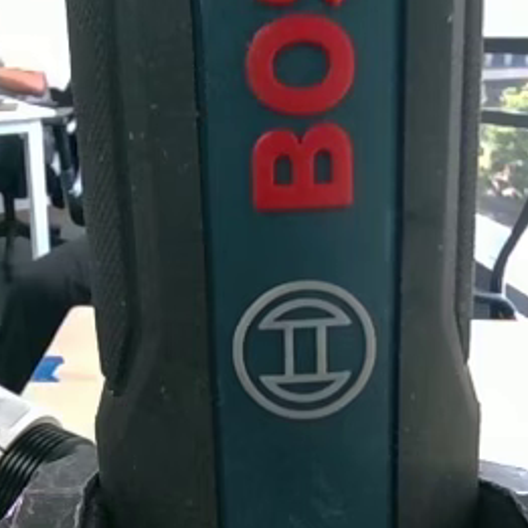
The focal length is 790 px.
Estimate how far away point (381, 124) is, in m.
0.062
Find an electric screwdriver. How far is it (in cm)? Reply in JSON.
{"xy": [276, 77], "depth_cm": 6.1}
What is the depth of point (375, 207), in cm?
6.4
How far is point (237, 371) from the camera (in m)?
0.066
